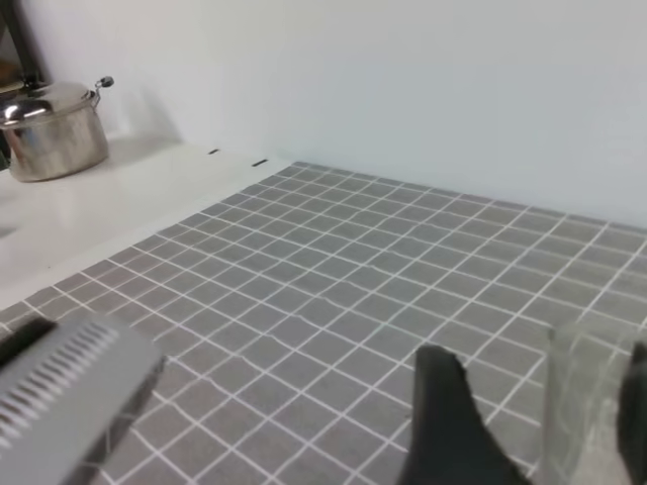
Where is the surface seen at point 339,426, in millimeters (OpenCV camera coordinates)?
(21, 132, 488)

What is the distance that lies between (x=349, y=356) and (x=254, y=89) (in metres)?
0.629

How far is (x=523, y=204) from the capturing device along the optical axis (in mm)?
778

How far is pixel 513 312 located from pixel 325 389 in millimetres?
198

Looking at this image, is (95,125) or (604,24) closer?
(604,24)

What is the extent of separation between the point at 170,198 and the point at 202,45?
295 millimetres

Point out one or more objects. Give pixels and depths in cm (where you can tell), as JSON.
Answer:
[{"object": "test tube", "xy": [587, 394]}, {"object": "steel pot", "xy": [50, 126], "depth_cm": 118.3}]

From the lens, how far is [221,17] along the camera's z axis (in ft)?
3.352

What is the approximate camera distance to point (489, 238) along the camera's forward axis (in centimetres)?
71.5

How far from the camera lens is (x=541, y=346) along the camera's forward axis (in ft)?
1.766

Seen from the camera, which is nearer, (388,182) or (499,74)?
(499,74)

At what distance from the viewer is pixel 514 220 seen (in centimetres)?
74.7

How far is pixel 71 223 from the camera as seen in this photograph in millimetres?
974

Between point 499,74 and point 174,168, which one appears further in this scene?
point 174,168

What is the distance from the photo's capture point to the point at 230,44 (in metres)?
1.038

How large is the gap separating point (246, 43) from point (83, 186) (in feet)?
1.297

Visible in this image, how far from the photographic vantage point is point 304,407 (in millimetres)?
514

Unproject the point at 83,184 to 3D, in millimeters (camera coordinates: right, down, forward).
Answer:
(-420, -139, 1136)
